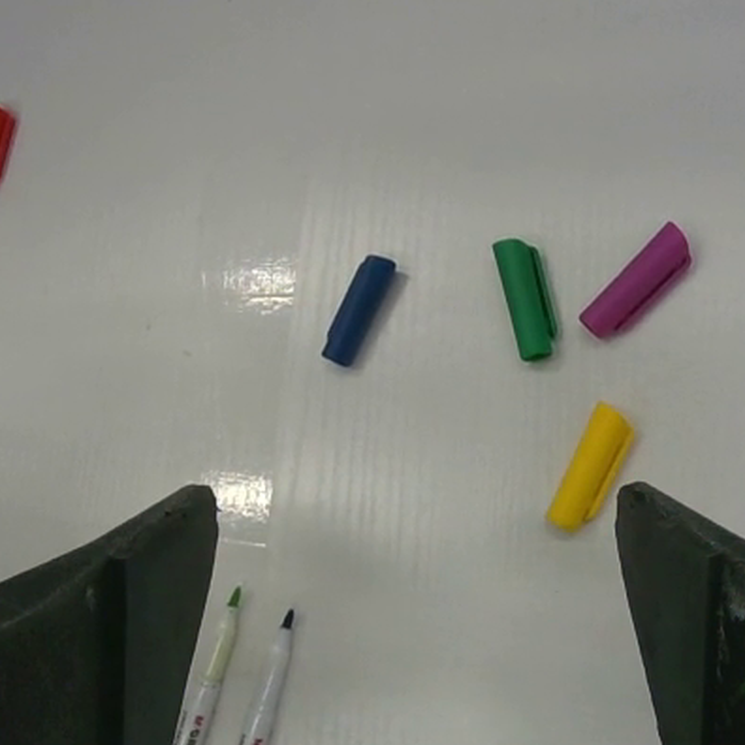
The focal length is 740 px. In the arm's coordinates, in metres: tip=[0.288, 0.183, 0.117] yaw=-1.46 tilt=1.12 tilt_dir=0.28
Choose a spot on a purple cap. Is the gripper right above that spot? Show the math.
Purple cap: pixel (665, 256)
Where the gripper would land: (521, 525)
Error right in the picture ≈ 0.051 m
Error up in the picture ≈ 0.083 m
Picture right, in the arm's axes = (cos(yaw), sin(yaw)) = (cos(-1.46), sin(-1.46)) = (0.111, -0.994)
Picture up, in the arm's axes = (-sin(yaw), cos(yaw)) = (0.994, 0.111)
Move = error right · picture right + error up · picture up = 0.051 · (0.111, -0.994) + 0.083 · (0.994, 0.111) = (0.088, -0.041) m
Target = tip + move = (0.288, 0.183) + (0.088, -0.041) = (0.376, 0.142) m
Distance to move = √(0.088² + (-0.041)²) = 0.097 m
Lined up (within 0.02 m)? 0.097 ≥ 0.02, so no
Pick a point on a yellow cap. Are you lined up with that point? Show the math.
Yellow cap: pixel (606, 439)
Where the gripper would land: (521, 525)
Error right in the picture ≈ 0.030 m
Error up in the picture ≈ 0.026 m
Picture right, in the arm's axes = (cos(yaw), sin(yaw)) = (cos(-1.46), sin(-1.46)) = (0.111, -0.994)
Picture up, in the arm's axes = (-sin(yaw), cos(yaw)) = (0.994, 0.111)
Move = error right · picture right + error up · picture up = 0.030 · (0.111, -0.994) + 0.026 · (0.994, 0.111) = (0.029, -0.027) m
Target = tip + move = (0.288, 0.183) + (0.029, -0.027) = (0.317, 0.156) m
Distance to move = √(0.029² + (-0.027)²) = 0.040 m
Lined up (within 0.02 m)? 0.040 ≥ 0.02, so no
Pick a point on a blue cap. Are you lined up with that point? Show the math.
Blue cap: pixel (377, 271)
Where the gripper would land: (521, 525)
Error right in the picture ≈ -0.046 m
Error up in the picture ≈ 0.090 m
Picture right, in the arm's axes = (cos(yaw), sin(yaw)) = (cos(-1.46), sin(-1.46)) = (0.111, -0.994)
Picture up, in the arm's axes = (-sin(yaw), cos(yaw)) = (0.994, 0.111)
Move = error right · picture right + error up · picture up = -0.046 · (0.111, -0.994) + 0.090 · (0.994, 0.111) = (0.084, 0.056) m
Target = tip + move = (0.288, 0.183) + (0.084, 0.056) = (0.372, 0.239) m
Distance to move = √(0.084² + 0.056²) = 0.101 m
Lined up (within 0.02 m)? 0.101 ≥ 0.02, so no
